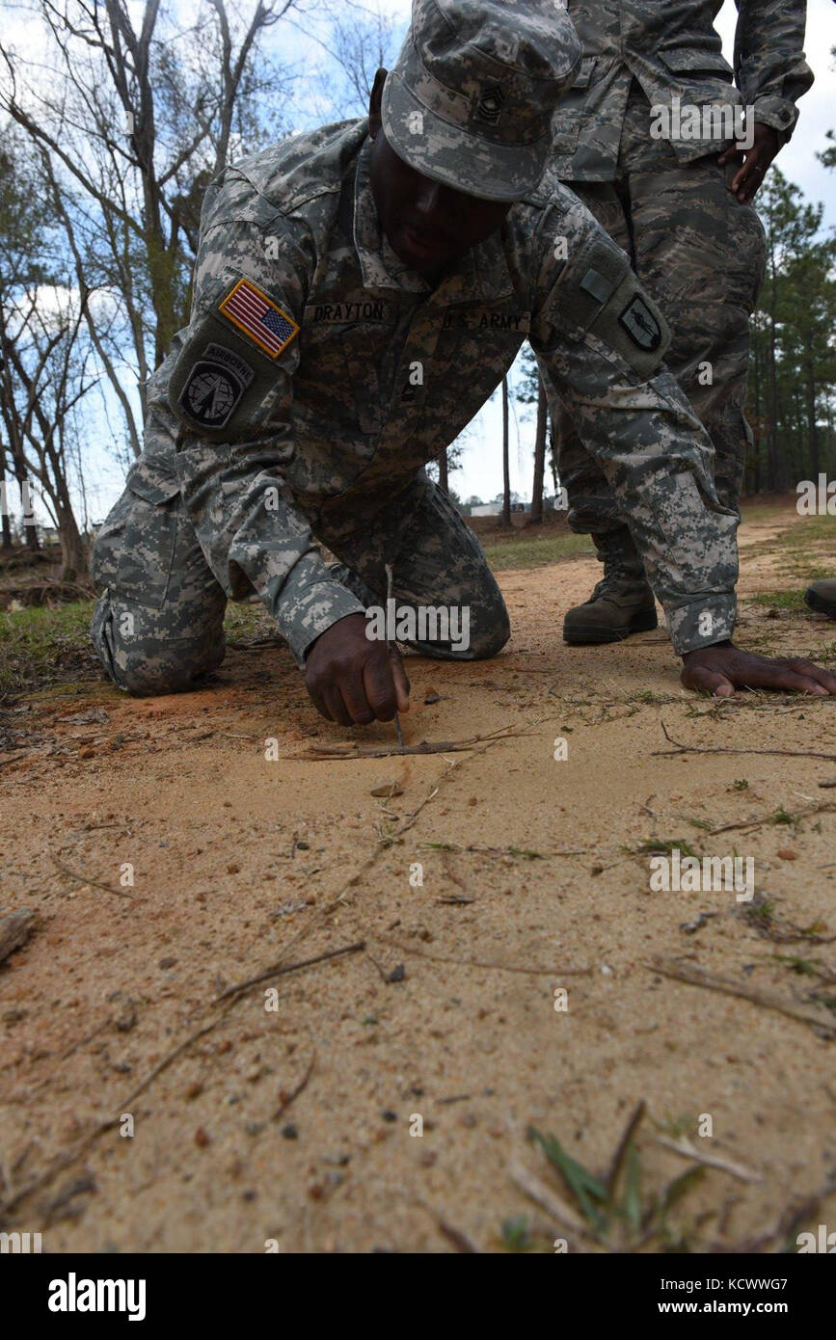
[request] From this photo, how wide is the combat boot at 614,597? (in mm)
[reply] 108 mm.
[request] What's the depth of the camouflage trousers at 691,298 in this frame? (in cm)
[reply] 164.5 cm.
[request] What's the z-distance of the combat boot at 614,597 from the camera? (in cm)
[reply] 180.8 cm.
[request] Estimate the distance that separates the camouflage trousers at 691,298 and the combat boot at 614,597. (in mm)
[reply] 477 mm.
